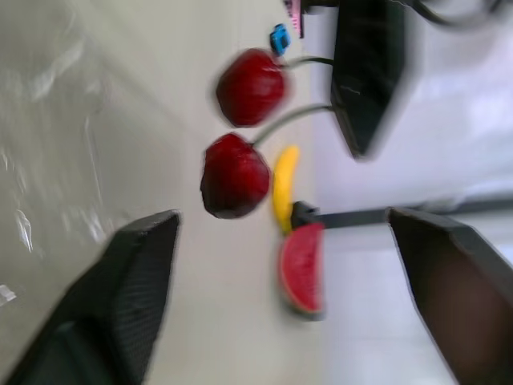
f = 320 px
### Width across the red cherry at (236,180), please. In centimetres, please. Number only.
2.5

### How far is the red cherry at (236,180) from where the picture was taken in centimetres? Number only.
9.8

